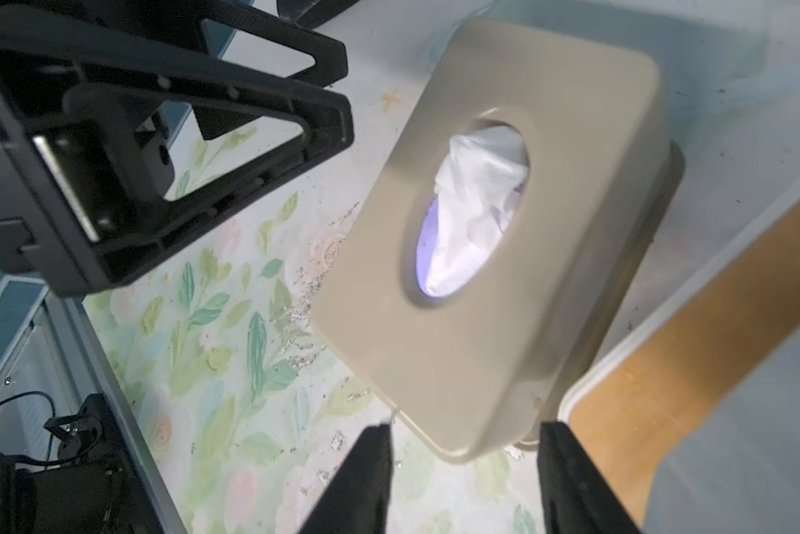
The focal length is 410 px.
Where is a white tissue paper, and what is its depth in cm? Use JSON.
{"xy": [481, 175], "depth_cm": 17.4}
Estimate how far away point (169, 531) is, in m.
0.338
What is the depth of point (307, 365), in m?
0.321
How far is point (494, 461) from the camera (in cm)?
24.2
